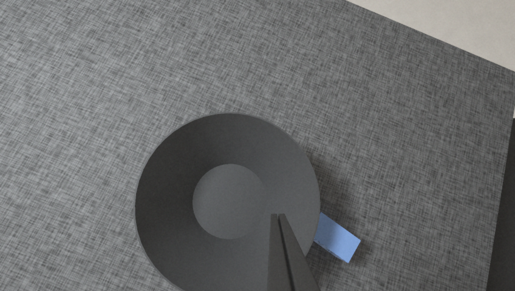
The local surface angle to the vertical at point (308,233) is 28 deg.
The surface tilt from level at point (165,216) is 56 deg.
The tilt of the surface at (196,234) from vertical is 36 deg.
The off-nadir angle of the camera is 14 deg.
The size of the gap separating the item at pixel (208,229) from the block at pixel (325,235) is 26 mm.
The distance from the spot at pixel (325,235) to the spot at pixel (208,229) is 149 mm.
